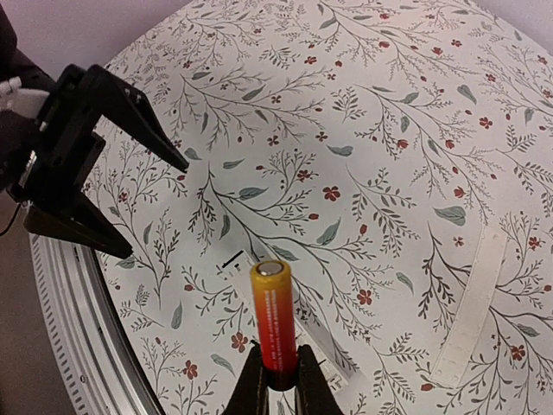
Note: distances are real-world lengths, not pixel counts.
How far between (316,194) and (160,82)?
1.096 feet

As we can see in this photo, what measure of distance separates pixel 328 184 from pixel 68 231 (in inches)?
9.16

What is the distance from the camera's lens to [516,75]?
0.903ft

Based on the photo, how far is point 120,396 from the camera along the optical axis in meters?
0.258

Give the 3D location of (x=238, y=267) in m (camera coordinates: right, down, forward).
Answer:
(-0.035, 0.056, 0.259)

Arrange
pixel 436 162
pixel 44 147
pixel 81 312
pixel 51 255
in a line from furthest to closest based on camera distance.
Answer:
pixel 51 255 → pixel 81 312 → pixel 436 162 → pixel 44 147

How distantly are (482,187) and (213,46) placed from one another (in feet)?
1.432

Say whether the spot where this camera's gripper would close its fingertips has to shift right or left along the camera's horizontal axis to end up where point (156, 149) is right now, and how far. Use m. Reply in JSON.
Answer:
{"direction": "left", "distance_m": 0.077}

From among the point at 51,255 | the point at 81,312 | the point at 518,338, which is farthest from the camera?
the point at 51,255

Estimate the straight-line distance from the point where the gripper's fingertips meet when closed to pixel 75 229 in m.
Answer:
0.163

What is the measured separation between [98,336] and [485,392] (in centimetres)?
42.1

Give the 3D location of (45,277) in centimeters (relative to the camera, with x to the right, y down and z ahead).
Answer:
(-36.2, 11.3, 35.1)

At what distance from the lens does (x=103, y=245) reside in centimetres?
18.1

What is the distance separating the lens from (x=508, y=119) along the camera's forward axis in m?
0.260

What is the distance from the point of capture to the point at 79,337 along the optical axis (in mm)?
299

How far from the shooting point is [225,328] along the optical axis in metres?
0.263

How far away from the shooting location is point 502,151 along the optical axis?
0.821ft

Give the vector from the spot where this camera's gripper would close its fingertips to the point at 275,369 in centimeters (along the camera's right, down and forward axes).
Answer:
(-0.2, -0.6, -1.9)

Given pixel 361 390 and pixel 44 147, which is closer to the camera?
pixel 44 147

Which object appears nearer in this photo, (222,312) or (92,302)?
(222,312)

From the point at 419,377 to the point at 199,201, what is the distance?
0.285 metres

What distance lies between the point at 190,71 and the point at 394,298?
0.421m

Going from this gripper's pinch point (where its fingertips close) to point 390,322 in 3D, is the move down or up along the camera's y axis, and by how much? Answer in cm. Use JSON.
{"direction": "down", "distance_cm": 4.8}

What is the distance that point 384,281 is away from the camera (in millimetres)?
242

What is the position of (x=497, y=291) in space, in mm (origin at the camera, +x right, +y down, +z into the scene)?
(199, 78, 208)

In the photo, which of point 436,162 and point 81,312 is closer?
point 436,162

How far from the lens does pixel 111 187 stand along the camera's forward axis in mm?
373
